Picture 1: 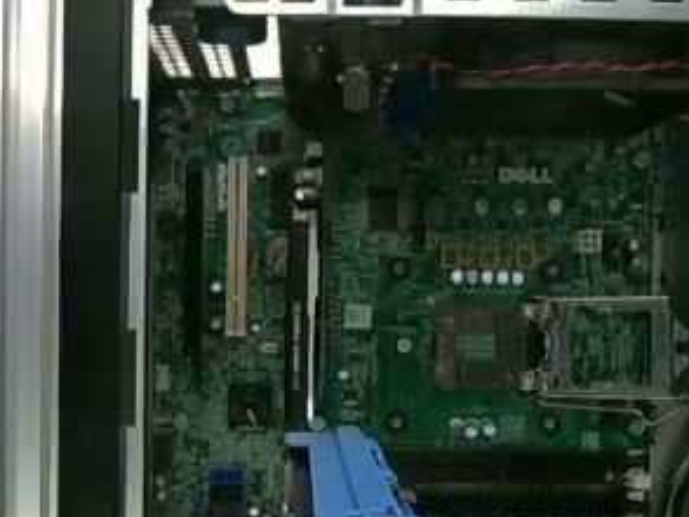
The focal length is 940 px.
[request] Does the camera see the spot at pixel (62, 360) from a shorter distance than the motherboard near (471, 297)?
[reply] yes
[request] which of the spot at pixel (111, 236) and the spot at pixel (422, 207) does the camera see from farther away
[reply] the spot at pixel (422, 207)
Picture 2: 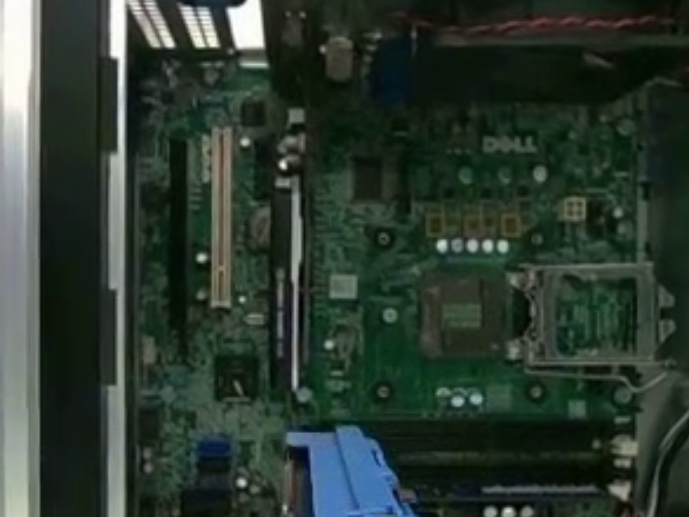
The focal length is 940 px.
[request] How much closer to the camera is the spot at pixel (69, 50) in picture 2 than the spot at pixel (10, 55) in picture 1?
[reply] 0.177 m
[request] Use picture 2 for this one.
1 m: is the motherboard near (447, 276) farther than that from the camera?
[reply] no
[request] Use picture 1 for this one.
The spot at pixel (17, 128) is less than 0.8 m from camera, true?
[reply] yes
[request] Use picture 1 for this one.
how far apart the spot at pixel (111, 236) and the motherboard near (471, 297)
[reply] around 0.215 m
